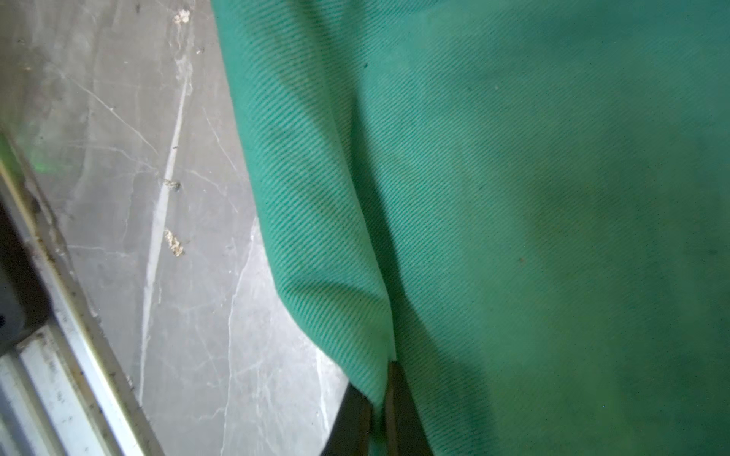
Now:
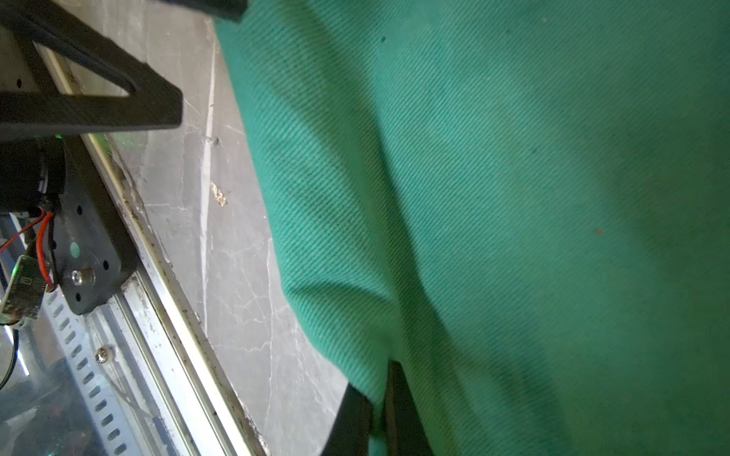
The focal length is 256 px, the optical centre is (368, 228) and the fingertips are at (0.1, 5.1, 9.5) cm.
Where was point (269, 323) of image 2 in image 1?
[226, 388]
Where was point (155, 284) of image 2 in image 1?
[72, 342]
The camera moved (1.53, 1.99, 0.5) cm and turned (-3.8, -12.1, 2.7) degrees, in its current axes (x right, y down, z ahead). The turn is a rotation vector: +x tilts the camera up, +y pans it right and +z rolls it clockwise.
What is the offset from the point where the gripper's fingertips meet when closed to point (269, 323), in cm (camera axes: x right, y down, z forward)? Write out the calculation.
Same point in image 1: (226, 388)
Lens distortion: small, but non-square pixels can throw off triangulation
Depth by eye ≈ 14.4 cm
Right of the camera ≈ -5.6 cm
Down from the camera ≈ 5.0 cm
From the fingertips = (right, down, depth) − fingertips = (-5.6, 5.0, 14.4) − (0.1, 5.1, 9.5) = (-5.7, -0.1, 4.9) cm
Would the fingertips close on that exact spot? no
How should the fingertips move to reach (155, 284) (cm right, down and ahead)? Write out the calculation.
Same point in image 1: (72, 342)
Lens distortion: small, but non-square pixels can throw off triangulation
Depth by eye ≈ 16.9 cm
Right of the camera ≈ -14.1 cm
Down from the camera ≈ 3.4 cm
From the fingertips = (right, down, depth) − fingertips = (-14.1, 3.4, 16.9) − (0.1, 5.1, 9.5) = (-14.2, -1.7, 7.4) cm
Would the fingertips close on that exact spot? no
